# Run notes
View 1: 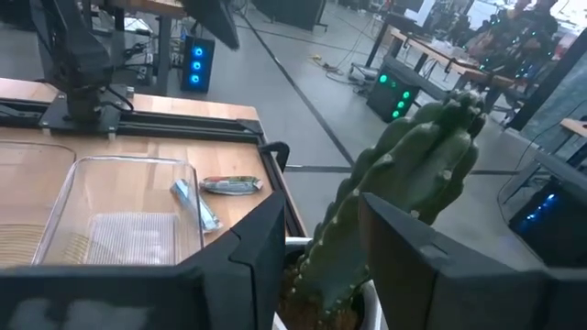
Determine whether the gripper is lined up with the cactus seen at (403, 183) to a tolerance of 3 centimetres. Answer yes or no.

No

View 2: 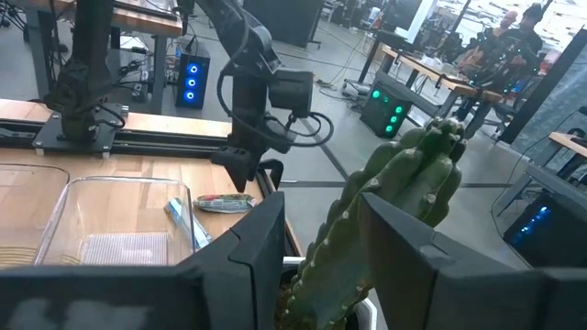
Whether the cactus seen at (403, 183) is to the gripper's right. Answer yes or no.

Yes

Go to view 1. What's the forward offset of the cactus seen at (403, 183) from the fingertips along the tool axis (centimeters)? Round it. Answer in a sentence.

Moving straight along its axis, the tool tip reaches the level of the cactus seen at (403, 183) after 6 centimetres.

